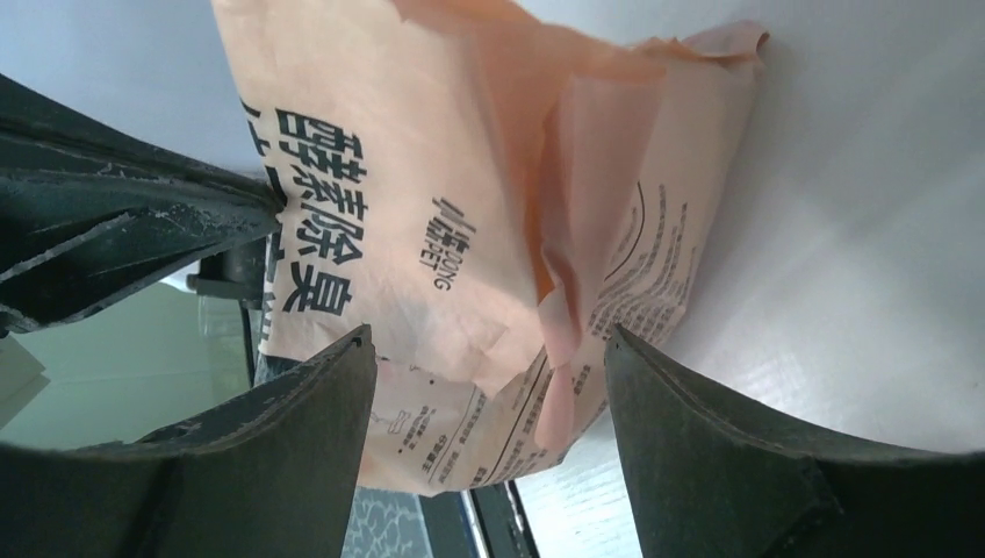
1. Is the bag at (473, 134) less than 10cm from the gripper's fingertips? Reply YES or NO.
YES
